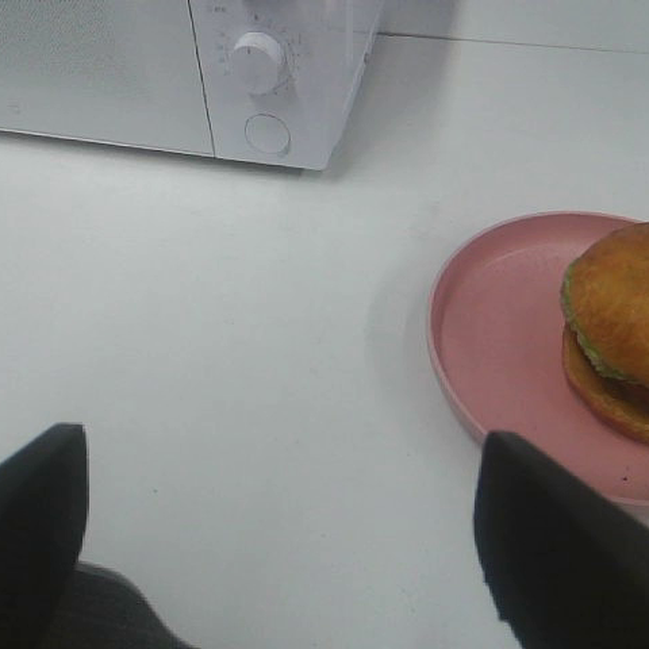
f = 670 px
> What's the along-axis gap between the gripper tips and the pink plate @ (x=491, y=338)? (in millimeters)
About 284 millimetres, forward only.
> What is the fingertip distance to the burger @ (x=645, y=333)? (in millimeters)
Close to 260 millimetres.
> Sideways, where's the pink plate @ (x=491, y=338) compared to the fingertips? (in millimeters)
I'd say 134 millimetres right.
